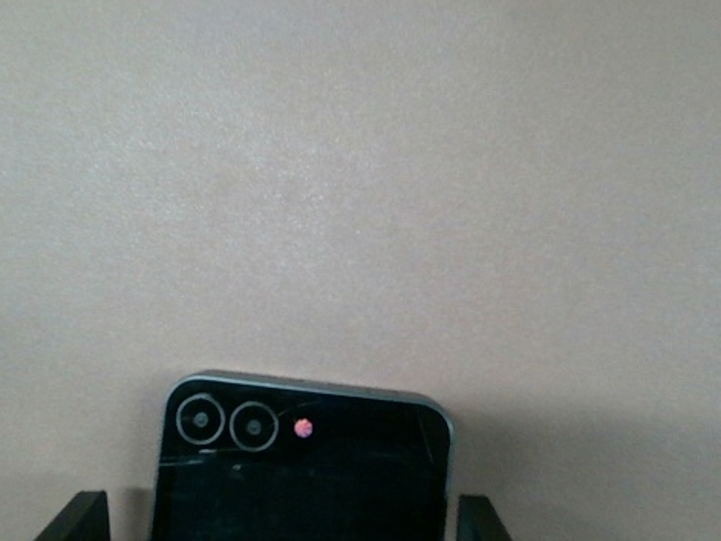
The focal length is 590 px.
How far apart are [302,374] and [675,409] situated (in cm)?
9.9

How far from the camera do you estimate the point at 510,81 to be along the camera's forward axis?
16.5 centimetres

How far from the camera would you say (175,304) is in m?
0.16

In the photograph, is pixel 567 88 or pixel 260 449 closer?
pixel 260 449

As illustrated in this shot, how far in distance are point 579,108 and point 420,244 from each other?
0.186 ft

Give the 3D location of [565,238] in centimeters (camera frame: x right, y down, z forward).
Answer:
(5.5, -0.8, 16.2)

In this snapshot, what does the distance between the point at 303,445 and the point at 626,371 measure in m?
0.09

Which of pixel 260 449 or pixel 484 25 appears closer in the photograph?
pixel 260 449

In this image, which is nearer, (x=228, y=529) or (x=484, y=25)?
(x=228, y=529)

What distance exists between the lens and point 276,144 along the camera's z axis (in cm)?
16.3

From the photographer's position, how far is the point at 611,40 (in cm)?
16.6

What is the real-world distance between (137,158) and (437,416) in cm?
10.7

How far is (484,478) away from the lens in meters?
0.16

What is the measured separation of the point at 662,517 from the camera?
0.16 m

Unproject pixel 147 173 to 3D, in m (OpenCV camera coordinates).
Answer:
(-0.059, -0.027, 0.163)

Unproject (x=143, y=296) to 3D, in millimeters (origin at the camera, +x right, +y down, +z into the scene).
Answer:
(-60, 7, 160)

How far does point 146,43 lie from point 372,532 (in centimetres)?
14.5

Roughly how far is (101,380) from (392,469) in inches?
3.24

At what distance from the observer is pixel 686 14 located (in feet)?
0.55

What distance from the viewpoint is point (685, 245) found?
0.530 feet

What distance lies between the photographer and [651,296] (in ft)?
0.53
